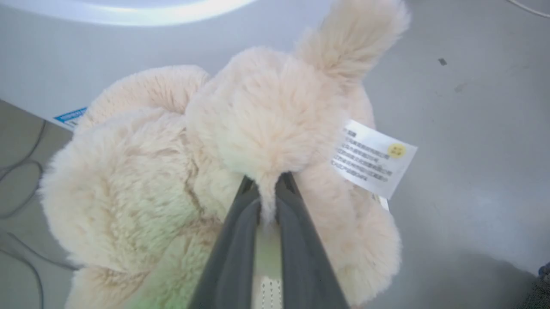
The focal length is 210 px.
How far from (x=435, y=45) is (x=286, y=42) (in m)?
0.444

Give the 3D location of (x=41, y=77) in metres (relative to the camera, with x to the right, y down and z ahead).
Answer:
(-0.313, -0.099, 0.274)

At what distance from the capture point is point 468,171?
0.422 meters

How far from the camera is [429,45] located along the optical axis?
1.717ft

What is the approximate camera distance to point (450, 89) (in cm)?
48.3

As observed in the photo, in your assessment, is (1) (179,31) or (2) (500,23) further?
(2) (500,23)

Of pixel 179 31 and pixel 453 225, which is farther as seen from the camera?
pixel 453 225

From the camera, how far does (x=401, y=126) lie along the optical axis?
0.457 m

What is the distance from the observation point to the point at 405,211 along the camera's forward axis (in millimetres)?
406

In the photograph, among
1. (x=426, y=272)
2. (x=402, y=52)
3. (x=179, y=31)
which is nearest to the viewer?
(x=179, y=31)

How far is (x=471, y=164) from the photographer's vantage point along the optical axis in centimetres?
42.6

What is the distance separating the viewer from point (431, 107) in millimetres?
470

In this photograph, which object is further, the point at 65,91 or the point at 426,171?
the point at 426,171

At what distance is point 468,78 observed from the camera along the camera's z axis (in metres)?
0.491

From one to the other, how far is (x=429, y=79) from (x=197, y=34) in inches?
20.49

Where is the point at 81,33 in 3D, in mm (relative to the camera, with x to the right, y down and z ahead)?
(-223, -136, 238)

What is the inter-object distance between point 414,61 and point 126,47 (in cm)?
59.7

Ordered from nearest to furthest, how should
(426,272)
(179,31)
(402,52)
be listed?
1. (179,31)
2. (426,272)
3. (402,52)

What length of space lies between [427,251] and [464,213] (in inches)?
4.36

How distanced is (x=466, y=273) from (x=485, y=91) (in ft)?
1.350

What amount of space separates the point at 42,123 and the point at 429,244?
88.0 centimetres

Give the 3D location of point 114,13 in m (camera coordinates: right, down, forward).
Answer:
(-0.177, -0.152, 0.230)

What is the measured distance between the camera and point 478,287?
0.359 meters
